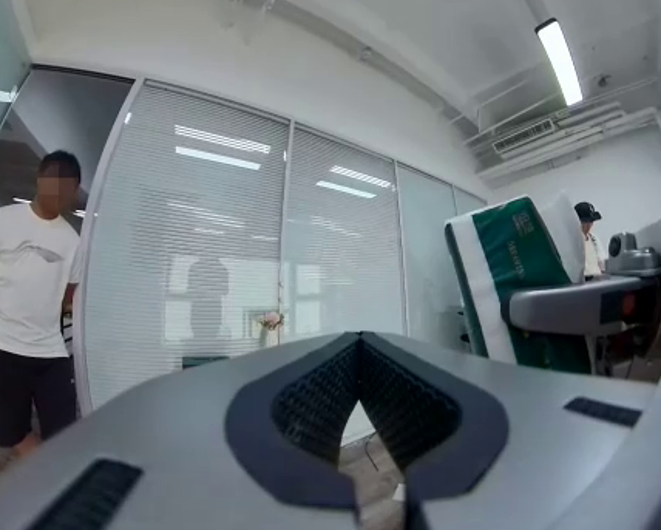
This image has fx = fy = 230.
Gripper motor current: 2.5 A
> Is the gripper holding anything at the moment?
No, there is nothing between its jaws.
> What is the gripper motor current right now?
The gripper motor current is 2.5 A.
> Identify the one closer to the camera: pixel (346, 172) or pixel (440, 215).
pixel (346, 172)
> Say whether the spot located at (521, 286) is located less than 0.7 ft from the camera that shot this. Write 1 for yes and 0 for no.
1
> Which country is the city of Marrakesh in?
Marrakesh is in Morocco.
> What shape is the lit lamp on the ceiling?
It is a long, narrow rectangle.
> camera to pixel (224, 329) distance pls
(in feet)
approximately 4.1 ft
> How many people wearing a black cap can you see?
Just one.
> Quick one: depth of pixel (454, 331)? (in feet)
approximately 7.5 ft
